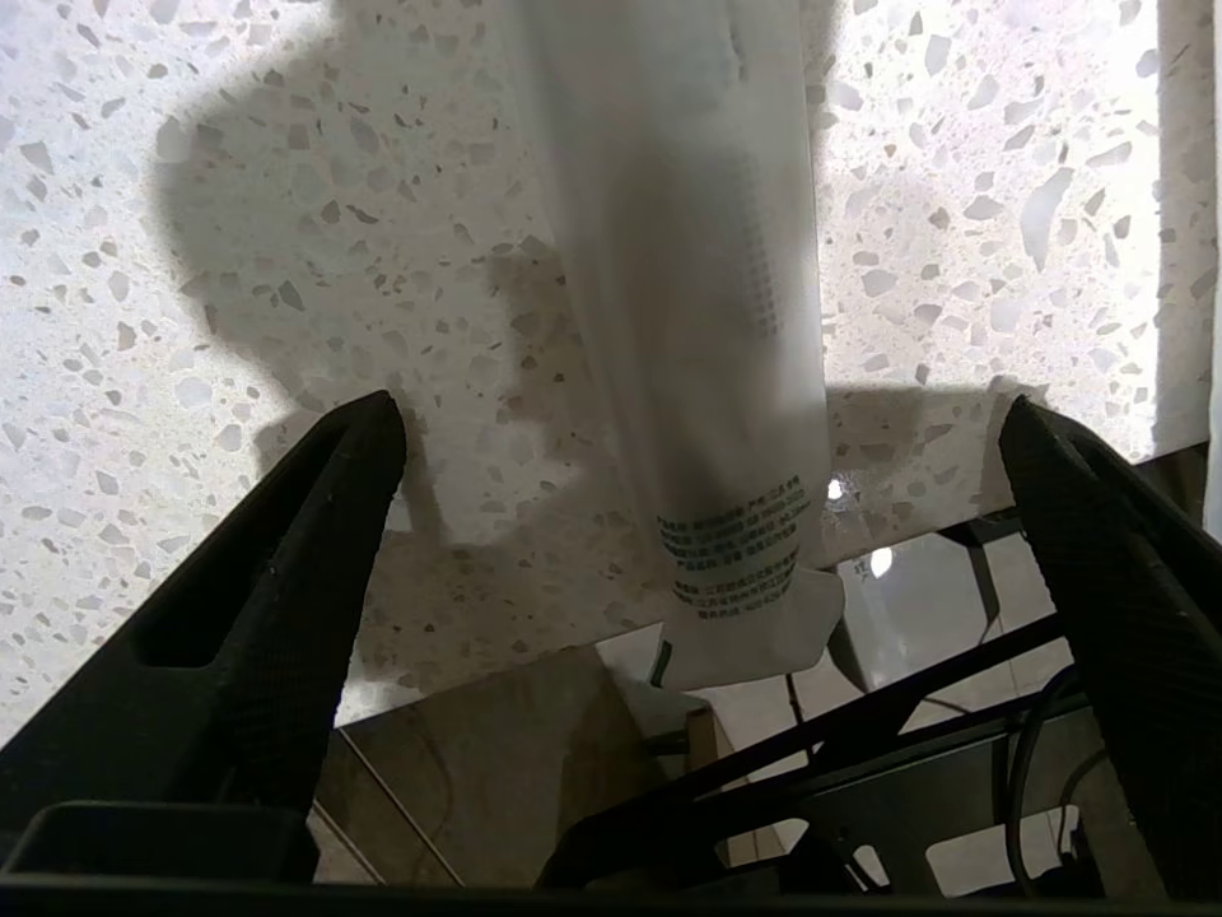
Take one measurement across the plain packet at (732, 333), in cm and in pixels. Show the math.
True size ≈ 3.3 cm
Edges: (586, 346), (820, 326)
Apparent size = √((820 - 586)² + (346 - 326)²) = 235 px
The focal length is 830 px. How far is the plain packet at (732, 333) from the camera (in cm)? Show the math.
Depth = focal length × true size / apparent size = 830 × 3.3 / 235 = 11.7 cm
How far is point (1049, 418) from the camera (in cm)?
12.2
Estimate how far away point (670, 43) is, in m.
0.10
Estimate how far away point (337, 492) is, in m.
0.11
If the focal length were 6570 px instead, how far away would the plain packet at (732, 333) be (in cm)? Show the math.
Depth = focal length × true size / apparent size = 6570 × 3.3 / 235 = 92.3 cm
